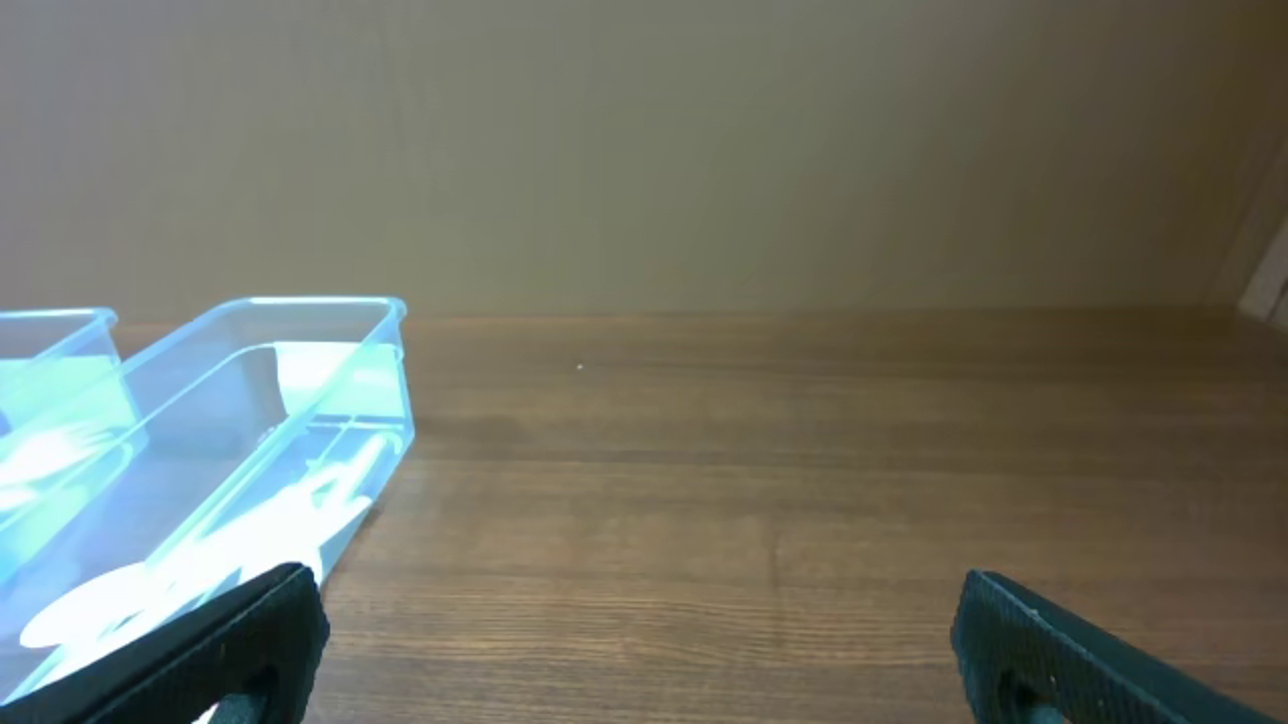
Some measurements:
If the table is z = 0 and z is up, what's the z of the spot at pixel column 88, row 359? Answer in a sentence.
It's 7.8 cm up.
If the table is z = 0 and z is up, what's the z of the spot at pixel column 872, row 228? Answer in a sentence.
Its height is 7.8 cm.
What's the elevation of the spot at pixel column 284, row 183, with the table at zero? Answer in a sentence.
It's 12.7 cm up.
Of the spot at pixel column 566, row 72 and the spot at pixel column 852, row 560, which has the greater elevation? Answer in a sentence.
It's the spot at pixel column 566, row 72.
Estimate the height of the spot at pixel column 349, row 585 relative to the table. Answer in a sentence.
It's 0.0 cm up.
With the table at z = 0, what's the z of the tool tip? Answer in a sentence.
The tips are 18.2 cm up.
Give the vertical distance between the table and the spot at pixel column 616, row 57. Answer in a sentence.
It's 22.3 cm up.
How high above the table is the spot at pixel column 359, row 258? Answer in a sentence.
Its height is 5.5 cm.
